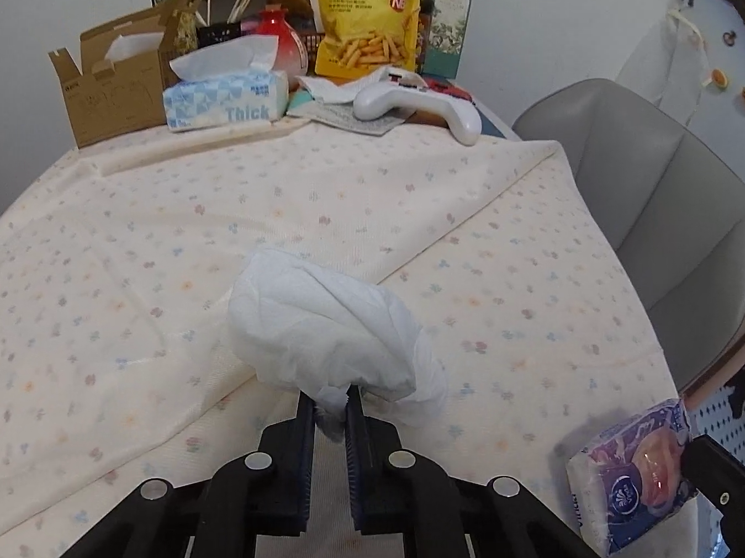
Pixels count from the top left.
Point to a crumpled tissue.
=> (327,332)
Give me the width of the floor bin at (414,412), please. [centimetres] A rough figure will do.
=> not in view
